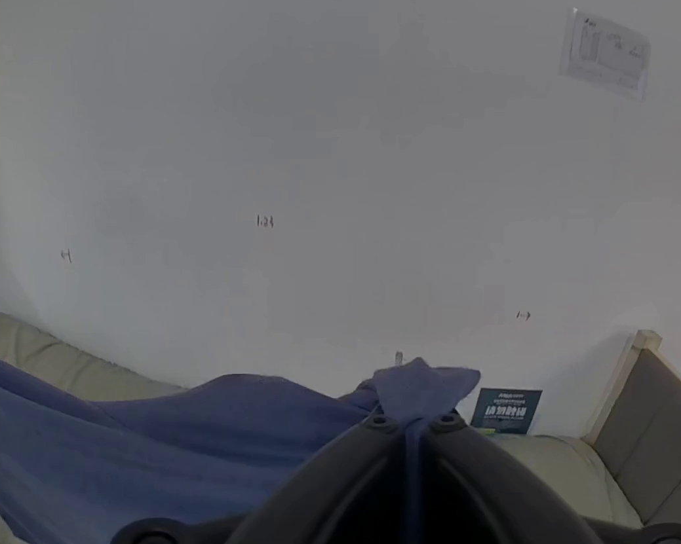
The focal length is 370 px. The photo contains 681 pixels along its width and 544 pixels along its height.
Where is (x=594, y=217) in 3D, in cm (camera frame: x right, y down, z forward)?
(56.0, -11.8, 68.5)

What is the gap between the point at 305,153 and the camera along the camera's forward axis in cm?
74.2

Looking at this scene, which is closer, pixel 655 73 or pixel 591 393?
pixel 655 73

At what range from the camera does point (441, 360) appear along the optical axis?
855 mm

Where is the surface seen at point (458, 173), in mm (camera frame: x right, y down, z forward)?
(236, -200, 709)

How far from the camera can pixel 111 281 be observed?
3.014ft

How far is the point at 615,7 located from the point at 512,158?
455mm

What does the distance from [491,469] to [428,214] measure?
0.712 metres

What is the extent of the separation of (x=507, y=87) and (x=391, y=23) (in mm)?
272

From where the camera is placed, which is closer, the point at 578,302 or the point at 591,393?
the point at 578,302

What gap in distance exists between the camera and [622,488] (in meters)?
0.599

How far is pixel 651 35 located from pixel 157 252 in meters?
1.289

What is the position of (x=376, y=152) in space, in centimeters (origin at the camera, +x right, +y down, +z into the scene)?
(6.8, -24.0, 72.0)

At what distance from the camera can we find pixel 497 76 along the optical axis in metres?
0.630

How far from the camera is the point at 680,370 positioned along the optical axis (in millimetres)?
772

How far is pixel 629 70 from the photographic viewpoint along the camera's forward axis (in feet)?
1.833

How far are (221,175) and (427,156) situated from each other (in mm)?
443

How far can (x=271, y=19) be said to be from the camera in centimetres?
66.0

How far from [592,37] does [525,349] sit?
0.753m

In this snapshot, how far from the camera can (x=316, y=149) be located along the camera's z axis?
0.735 m
